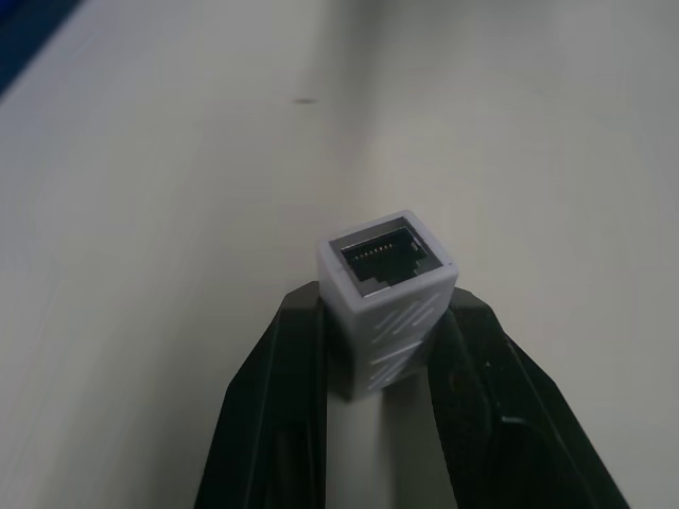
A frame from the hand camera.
Q1. For my depth test, please say which of pixel column 257, row 417 and pixel column 315, row 291 is the farther object.
A1. Pixel column 315, row 291

Q2. How much distance lies between the white coupler at column 386, row 291 and pixel column 388, row 161, point to point?
A2. 2.7 in

Q3. Say the depth of pixel column 388, row 161.
A3. 5.1 in

Q4. How far away from the viewer does the white coupler at column 386, row 291 sit?
A4. 2.7 in

